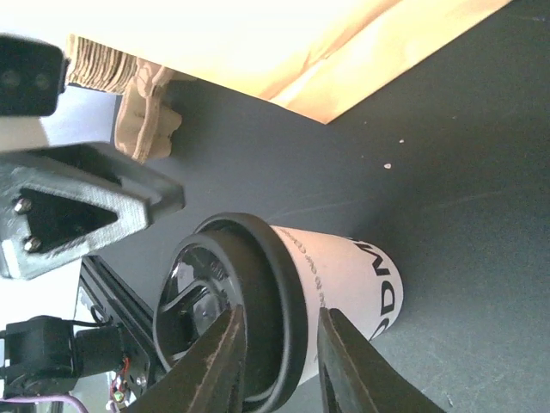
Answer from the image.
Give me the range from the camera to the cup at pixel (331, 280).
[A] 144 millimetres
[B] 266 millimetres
A
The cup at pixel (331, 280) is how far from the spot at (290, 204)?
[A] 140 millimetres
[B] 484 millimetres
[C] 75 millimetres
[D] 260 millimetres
A
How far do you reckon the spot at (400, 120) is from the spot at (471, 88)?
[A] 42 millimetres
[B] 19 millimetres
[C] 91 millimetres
A
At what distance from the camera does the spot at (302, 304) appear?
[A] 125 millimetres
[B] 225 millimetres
A
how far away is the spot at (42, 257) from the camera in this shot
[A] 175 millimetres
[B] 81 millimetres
A
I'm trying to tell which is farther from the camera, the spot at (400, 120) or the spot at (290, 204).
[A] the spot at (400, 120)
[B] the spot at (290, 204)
B
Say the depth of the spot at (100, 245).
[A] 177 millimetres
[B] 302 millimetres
A
